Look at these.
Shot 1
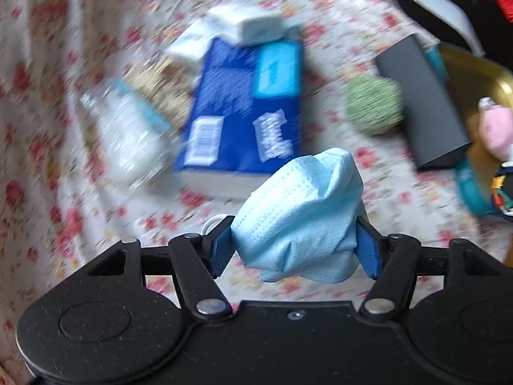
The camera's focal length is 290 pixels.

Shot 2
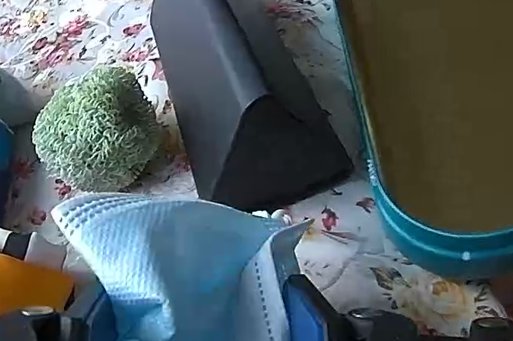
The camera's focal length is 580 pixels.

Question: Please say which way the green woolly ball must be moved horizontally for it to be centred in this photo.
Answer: right

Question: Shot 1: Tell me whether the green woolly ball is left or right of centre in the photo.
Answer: right

